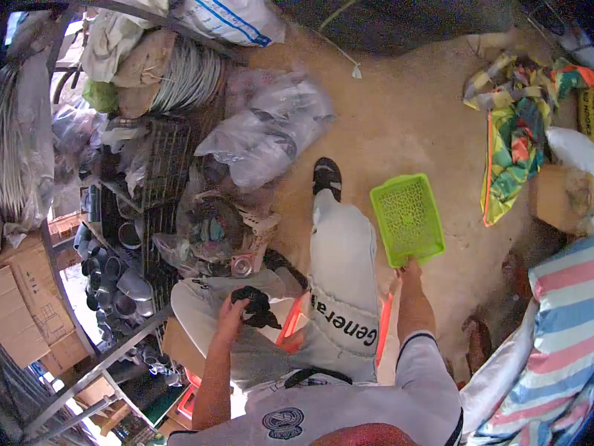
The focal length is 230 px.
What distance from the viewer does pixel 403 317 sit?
45.9 cm

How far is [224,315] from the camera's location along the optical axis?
0.487 m

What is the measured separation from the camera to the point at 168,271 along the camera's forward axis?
85.9 cm

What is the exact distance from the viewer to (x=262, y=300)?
1.826 ft

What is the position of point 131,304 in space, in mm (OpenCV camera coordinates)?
(-863, 425, 912)

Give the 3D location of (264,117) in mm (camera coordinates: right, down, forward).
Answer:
(-98, -328, 652)

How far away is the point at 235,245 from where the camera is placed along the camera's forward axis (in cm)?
80.3

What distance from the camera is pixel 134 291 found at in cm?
88.4

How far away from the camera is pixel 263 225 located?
853 millimetres

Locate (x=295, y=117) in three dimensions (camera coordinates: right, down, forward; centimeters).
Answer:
(-0.3, -33.7, 67.8)

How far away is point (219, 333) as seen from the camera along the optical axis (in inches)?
17.71

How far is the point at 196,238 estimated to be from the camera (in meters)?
0.812
